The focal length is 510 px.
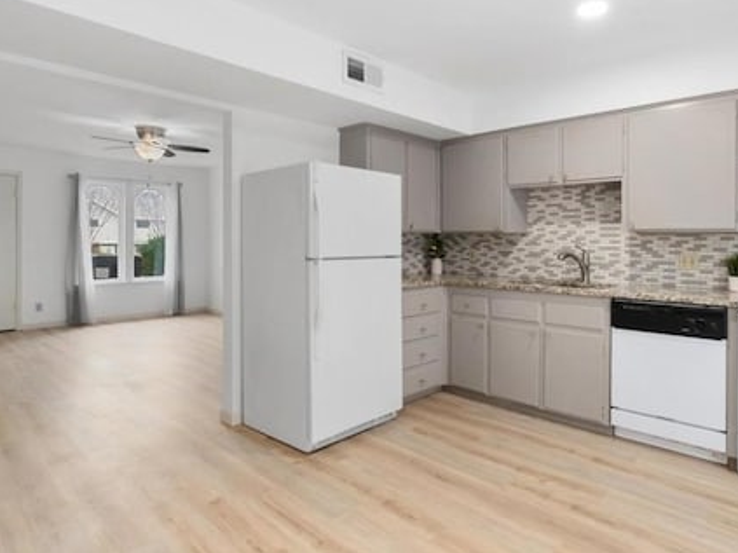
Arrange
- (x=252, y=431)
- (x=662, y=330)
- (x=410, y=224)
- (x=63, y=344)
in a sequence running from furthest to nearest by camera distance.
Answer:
(x=63, y=344)
(x=410, y=224)
(x=252, y=431)
(x=662, y=330)

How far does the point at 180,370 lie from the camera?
5162mm

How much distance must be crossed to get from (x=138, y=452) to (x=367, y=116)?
2.65 meters

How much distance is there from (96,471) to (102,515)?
1.70 ft

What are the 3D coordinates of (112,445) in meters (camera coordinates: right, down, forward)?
(-1.56, 1.03, 3.36)

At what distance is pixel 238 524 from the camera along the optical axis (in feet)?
8.01

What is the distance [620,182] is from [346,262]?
208 centimetres

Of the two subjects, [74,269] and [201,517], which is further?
[74,269]

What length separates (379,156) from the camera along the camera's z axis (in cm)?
404

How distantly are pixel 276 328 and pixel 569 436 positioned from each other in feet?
6.69

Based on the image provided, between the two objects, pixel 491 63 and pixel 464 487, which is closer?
pixel 464 487

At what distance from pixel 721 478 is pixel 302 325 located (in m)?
2.49

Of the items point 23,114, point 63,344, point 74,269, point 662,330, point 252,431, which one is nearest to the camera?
point 662,330

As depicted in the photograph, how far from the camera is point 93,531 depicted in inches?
95.5

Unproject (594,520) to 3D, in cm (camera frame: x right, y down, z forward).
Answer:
(104, 112, 232)

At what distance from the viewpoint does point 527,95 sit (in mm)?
3838

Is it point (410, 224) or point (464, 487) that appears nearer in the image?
point (464, 487)

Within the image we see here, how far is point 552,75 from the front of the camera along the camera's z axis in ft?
12.0

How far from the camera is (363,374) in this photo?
11.2 ft

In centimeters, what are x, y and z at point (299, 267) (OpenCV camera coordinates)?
(-41, -6, 314)

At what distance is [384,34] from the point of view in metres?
3.02

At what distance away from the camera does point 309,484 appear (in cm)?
279

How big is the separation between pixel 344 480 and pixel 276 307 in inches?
44.8
